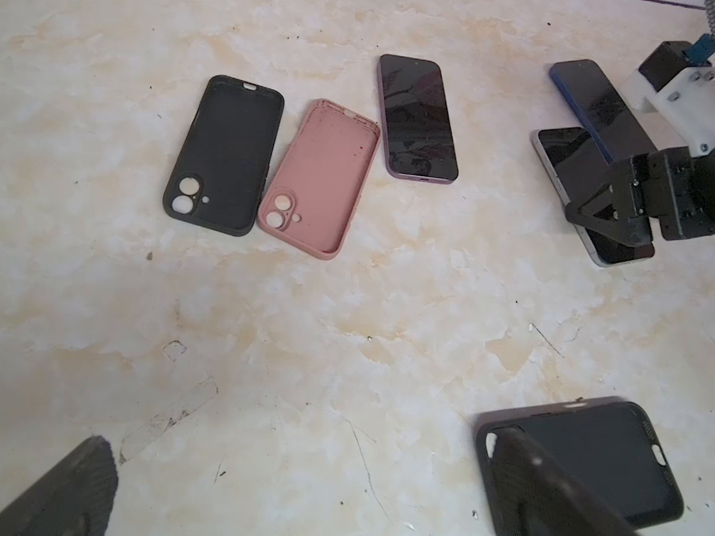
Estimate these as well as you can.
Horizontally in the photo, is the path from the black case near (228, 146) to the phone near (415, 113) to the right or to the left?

right

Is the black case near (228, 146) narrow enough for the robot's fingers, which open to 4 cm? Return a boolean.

false

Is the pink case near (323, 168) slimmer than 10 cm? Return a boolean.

true

